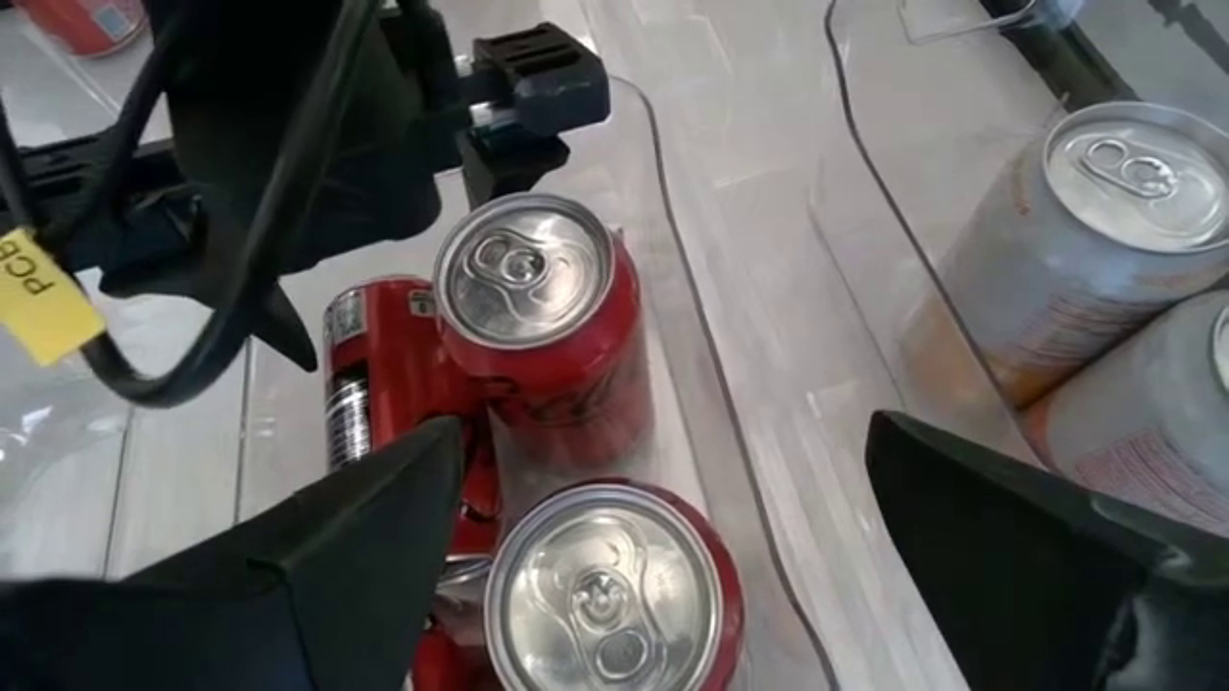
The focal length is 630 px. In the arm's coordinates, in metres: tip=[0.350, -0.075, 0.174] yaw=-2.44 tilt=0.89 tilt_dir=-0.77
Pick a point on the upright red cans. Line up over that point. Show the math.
Upright red cans: pixel (529, 288)
Spot straight below the gripper: (683, 527)
Gap right in the image ≈ -0.043 m
Gap up in the image ≈ 0.072 m
Image right, in the arm's axes = (cos(yaw), sin(yaw)) = (cos(-2.44), sin(-2.44)) = (-0.764, -0.645)
Image up, in the arm's axes = (-sin(yaw), cos(yaw)) = (0.645, -0.764)
Move = gap right * image right + gap up * image up = -0.043 * (-0.764, -0.645) + 0.072 * (0.645, -0.764) = (0.079, -0.027) m
Goal = tip + move = (0.350, -0.075) + (0.079, -0.027) = (0.429, -0.102) m
Distance to move = sqrt(0.079^2 + (-0.027)^2) = 0.083 m
Lined up before moving (within 0.02 m)? 0.083 >= 0.02, so no
